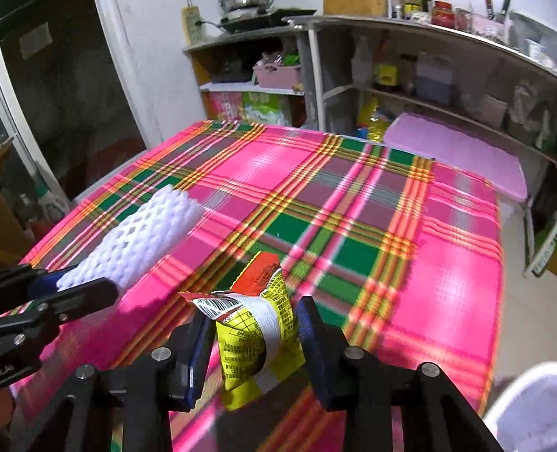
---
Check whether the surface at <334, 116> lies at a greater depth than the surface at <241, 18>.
Yes
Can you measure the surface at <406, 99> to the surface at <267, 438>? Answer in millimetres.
1164 millimetres
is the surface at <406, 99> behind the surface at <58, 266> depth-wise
Yes
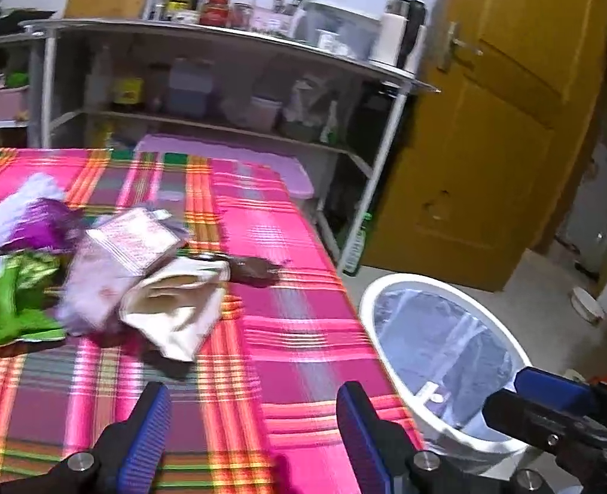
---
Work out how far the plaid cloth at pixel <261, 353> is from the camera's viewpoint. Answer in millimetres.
231 millimetres
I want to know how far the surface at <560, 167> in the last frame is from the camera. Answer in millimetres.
1308 millimetres
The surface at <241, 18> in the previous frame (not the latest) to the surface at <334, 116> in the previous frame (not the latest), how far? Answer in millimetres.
605 millimetres
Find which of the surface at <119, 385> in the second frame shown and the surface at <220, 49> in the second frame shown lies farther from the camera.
The surface at <220, 49> in the second frame shown
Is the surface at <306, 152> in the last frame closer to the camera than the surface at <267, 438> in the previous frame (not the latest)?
No
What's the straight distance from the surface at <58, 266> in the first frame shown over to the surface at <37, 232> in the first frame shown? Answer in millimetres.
969 millimetres
